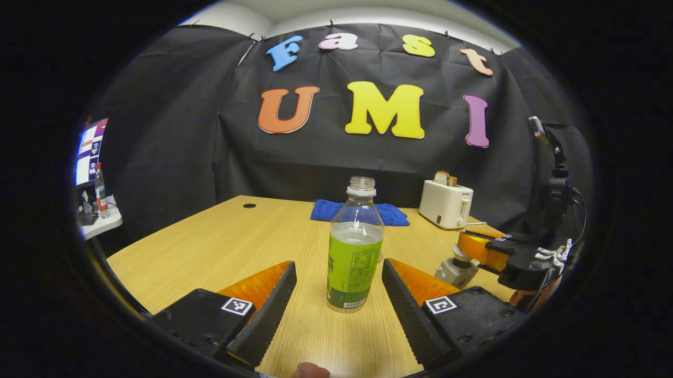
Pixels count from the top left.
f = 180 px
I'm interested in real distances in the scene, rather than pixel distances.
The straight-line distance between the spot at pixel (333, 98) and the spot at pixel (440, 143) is 0.50 meters.
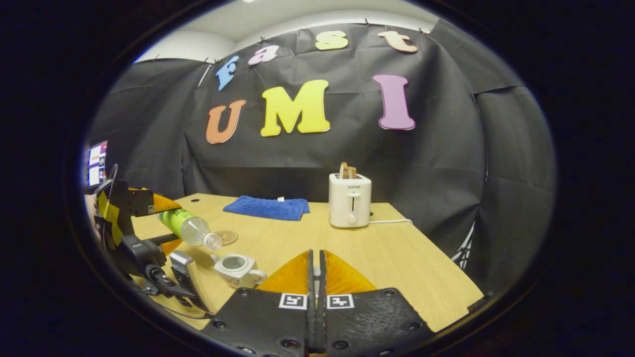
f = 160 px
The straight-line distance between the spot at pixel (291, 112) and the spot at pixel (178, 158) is 1.01 meters.
